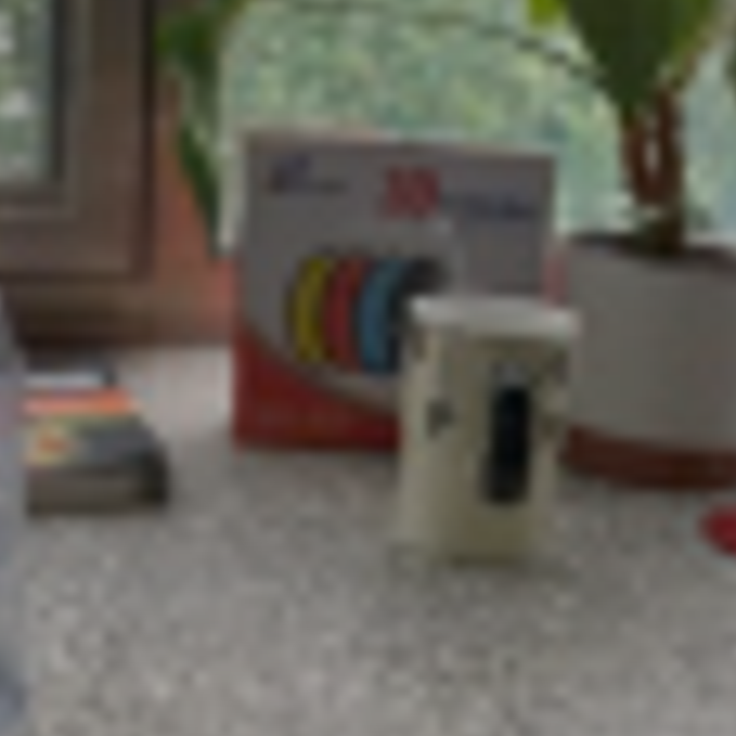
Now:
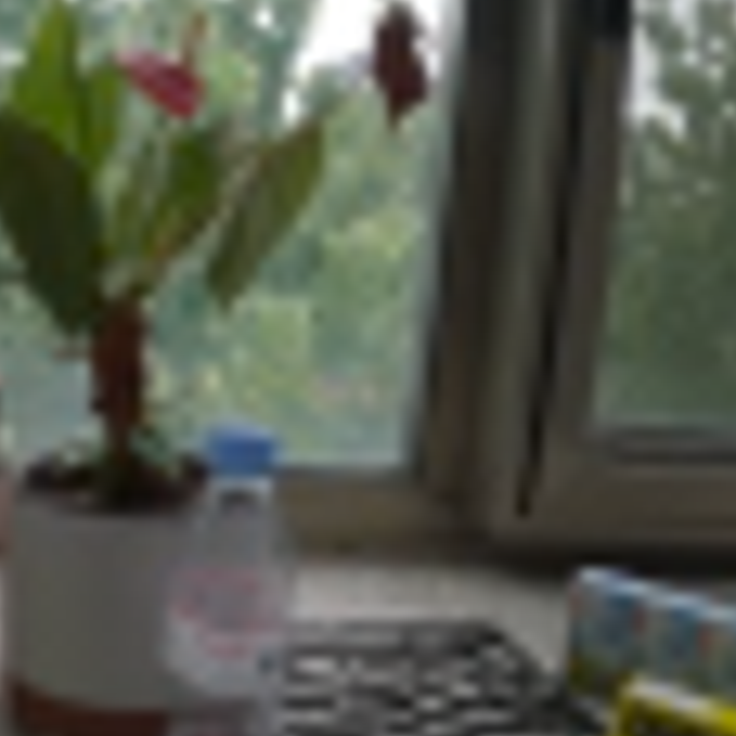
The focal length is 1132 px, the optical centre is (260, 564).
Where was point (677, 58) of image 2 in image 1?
out of view
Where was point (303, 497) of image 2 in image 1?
hidden
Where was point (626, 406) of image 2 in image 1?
out of view
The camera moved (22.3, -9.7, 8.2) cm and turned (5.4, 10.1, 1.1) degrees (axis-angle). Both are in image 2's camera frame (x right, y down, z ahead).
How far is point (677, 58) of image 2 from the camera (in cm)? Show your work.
Same point in image 1: out of view, so can't triangulate
Depth by eye ≈ 103.3 cm
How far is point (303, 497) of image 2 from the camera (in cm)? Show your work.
Same point in image 1: hidden, so can't triangulate
Depth by eye ≈ 108.8 cm
